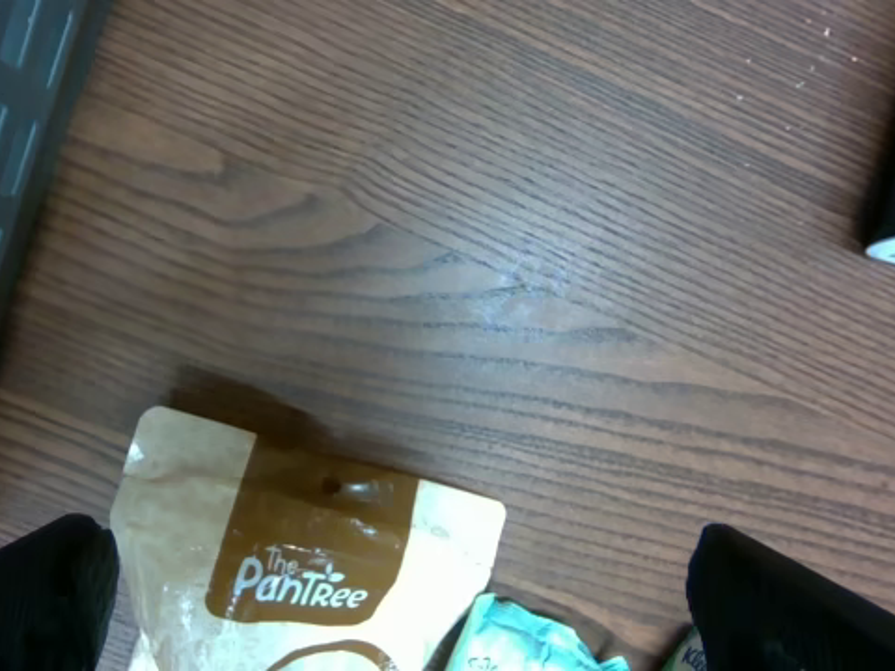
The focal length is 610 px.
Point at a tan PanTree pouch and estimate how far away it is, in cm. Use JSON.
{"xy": [308, 558], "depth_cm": 22.6}
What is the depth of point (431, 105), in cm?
24.6
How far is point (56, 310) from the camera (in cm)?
24.4
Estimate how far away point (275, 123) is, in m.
0.243
